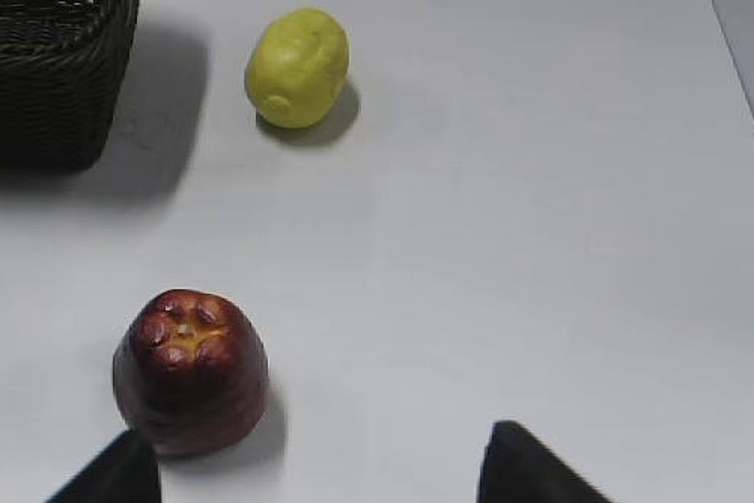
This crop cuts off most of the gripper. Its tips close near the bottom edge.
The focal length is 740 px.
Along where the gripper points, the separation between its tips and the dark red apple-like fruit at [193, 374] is 18.8 centimetres.
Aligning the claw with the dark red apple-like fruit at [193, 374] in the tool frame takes 5.5 centimetres to the left and 7.6 centimetres down.
